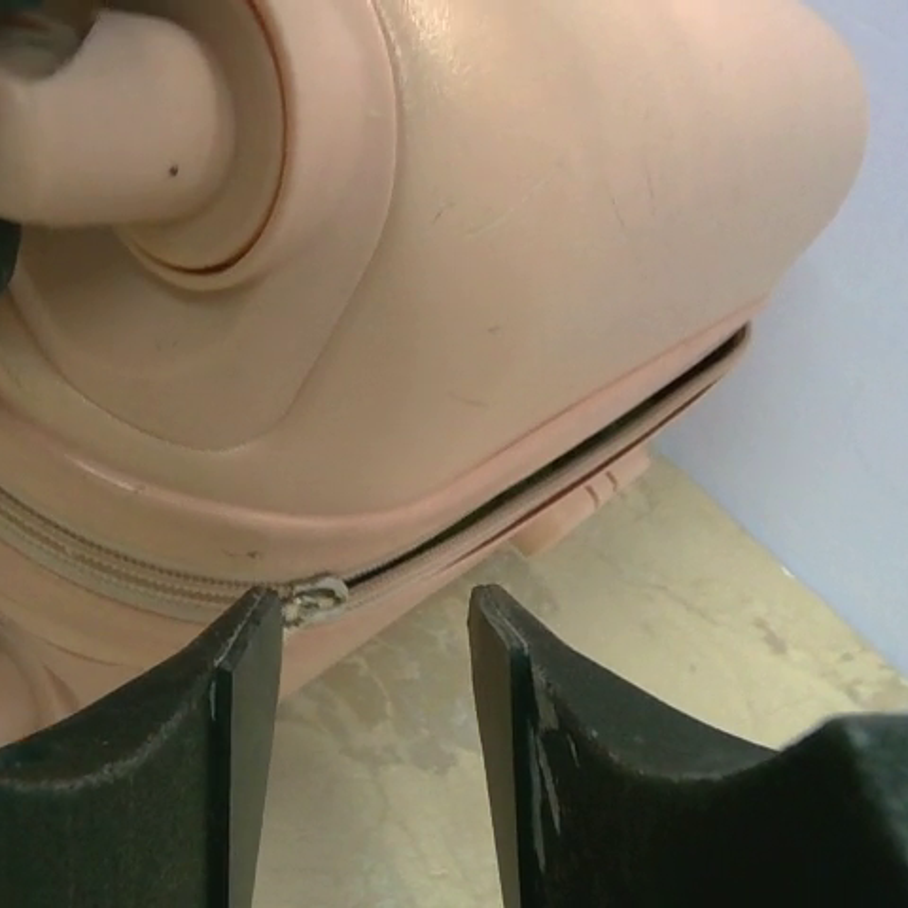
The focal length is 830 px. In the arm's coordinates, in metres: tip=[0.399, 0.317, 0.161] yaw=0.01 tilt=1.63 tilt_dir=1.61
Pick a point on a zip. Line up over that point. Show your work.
Zip: pixel (150, 587)
Going straight down, the gripper lands at: (166, 883)
Offset right in the image ~ -0.037 m
Offset up in the image ~ 0.007 m
Image right, in the arm's axes = (cos(yaw), sin(yaw)) = (cos(0.01), sin(0.01)) = (1.000, 0.010)
Image up, in the arm's axes = (-sin(yaw), cos(yaw)) = (-0.010, 1.000)
Move = offset right * image right + offset up * image up = -0.037 * (1.000, 0.010) + 0.007 * (-0.010, 1.000) = (-0.037, 0.007) m
Goal = tip + move = (0.399, 0.317) + (-0.037, 0.007) = (0.362, 0.324) m
Distance to move = sqrt((-0.037)**2 + 0.007**2) = 0.038 m
Lined up to begin with (within 0.02 m)? 0.038 >= 0.02, so no
